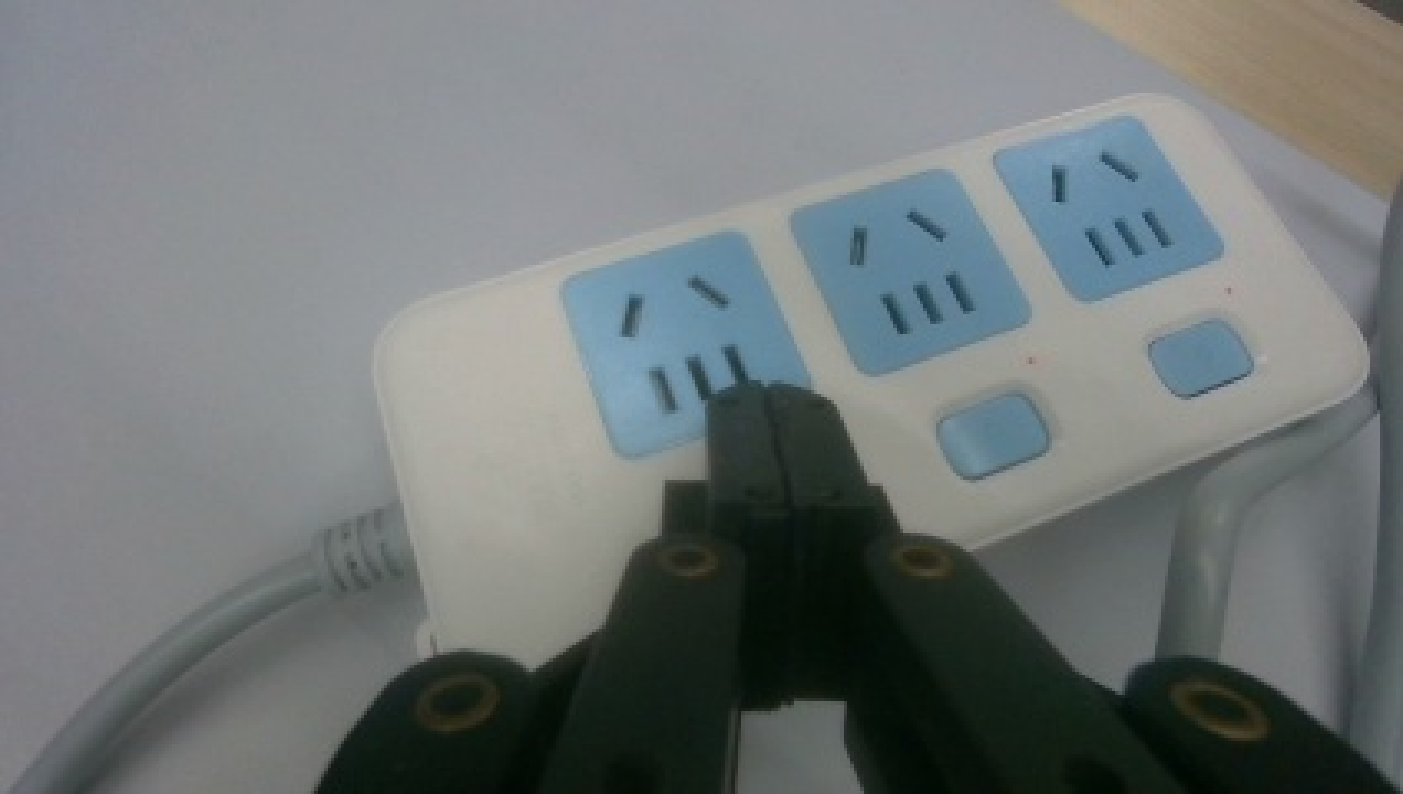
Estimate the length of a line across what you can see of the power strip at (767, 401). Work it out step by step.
Real size ≈ 16.4 cm
Opposite edges: (404, 506), (1298, 250)
Size in pixels = √((1298 - 404)² + (506 - 250)²) = 930 px
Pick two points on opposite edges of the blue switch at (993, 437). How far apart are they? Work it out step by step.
Real size ≈ 1.1 cm
Opposite edges: (981, 405), (1005, 467)
Size in pixels = √((1005 - 981)² + (467 - 405)²) = 66 px
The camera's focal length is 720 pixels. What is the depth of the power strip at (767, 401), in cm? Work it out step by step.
Distance from the camera = focal length · real size / size in pixels = 720 · 16.4 / 930 = 12.7 cm
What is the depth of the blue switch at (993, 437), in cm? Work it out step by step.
Distance from the camera = focal length · real size / size in pixels = 720 · 1.1 / 66 = 12.0 cm
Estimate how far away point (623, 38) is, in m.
0.18
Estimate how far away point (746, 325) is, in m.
0.12
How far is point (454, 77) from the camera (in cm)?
17.6
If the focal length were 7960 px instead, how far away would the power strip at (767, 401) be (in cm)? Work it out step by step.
Distance from the camera = focal length · real size / size in pixels = 7960 · 16.4 / 930 = 140.4 cm
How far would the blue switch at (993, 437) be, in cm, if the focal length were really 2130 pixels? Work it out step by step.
Distance from the camera = focal length · real size / size in pixels = 2130 · 1.1 / 66 = 35.5 cm
